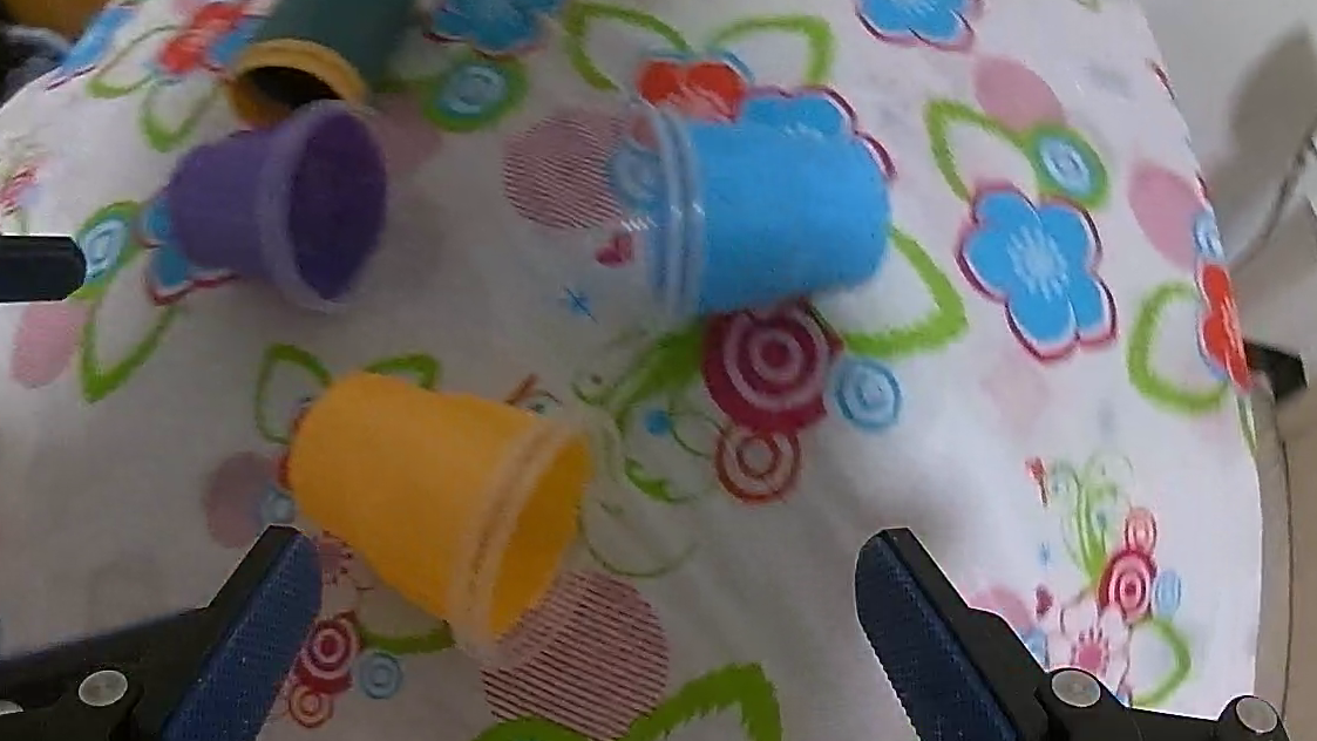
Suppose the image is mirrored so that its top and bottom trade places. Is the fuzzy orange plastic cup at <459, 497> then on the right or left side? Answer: left
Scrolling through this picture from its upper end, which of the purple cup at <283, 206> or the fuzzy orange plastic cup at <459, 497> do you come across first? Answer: the purple cup
